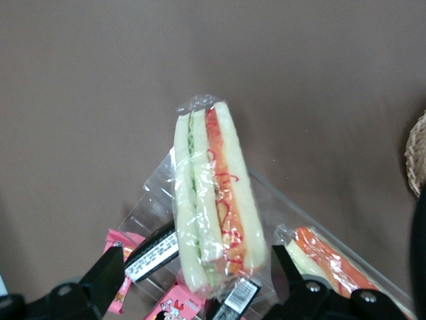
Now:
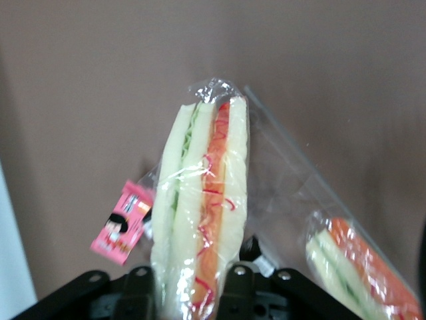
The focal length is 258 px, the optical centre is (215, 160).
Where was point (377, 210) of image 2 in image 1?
[353, 207]
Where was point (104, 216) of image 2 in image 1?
hidden
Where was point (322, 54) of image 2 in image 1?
[268, 75]
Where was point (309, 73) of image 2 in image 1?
[260, 95]
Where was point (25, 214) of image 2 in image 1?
[15, 281]
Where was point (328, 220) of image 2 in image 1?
[294, 231]
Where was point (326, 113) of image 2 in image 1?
[284, 127]
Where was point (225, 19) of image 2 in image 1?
[174, 61]
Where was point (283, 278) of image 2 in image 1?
on the gripper
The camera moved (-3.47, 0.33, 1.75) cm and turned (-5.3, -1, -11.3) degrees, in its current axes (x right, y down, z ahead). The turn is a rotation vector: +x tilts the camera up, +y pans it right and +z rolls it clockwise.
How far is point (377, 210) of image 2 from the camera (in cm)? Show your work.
Match in image 1: (353, 207)
Lens distortion: small
Without the rotation = (353, 207) rotated by (5.3, 1, 11.3) degrees = (347, 209)
Shift in x = 347 − 377 = -30 px
Pixels from centre = 347 − 215 = 132 px
Depth = (focal length × move right − pixels from centre × move ahead) / shift = (258 × (-3.47) − 132 × 1.75) / (-30) = (-895.26 − 231) / (-30) = -1126.26 / (-30) = 37.5 cm
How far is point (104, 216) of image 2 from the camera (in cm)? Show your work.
Match in image 1: hidden, so can't triangulate
Estimated depth ≈ 40.7 cm
